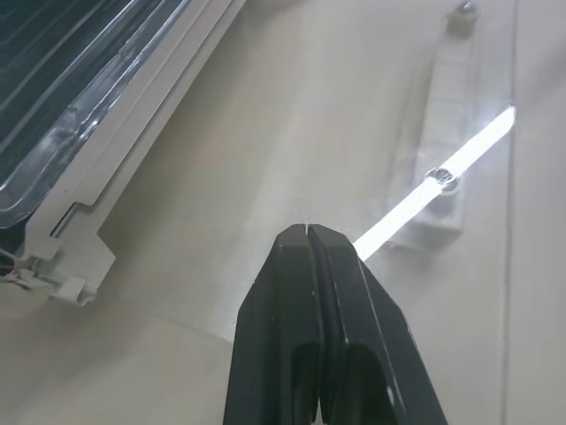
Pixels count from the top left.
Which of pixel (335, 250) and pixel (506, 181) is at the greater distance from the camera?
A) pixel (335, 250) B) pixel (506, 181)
B

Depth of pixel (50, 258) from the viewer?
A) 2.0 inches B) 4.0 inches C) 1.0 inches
B

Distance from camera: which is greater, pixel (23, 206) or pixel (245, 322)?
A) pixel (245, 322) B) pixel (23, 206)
B

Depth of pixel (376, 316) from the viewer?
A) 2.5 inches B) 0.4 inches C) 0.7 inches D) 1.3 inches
A

